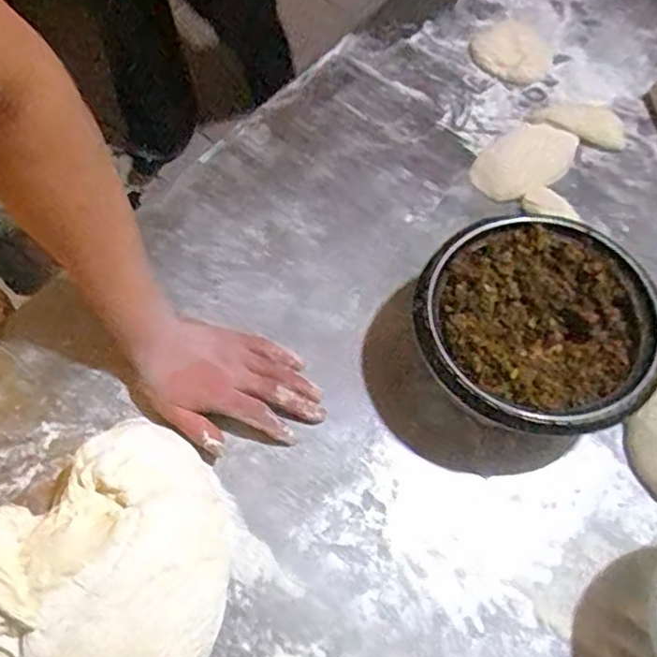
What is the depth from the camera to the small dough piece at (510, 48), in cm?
75.7
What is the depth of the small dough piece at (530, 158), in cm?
68.5
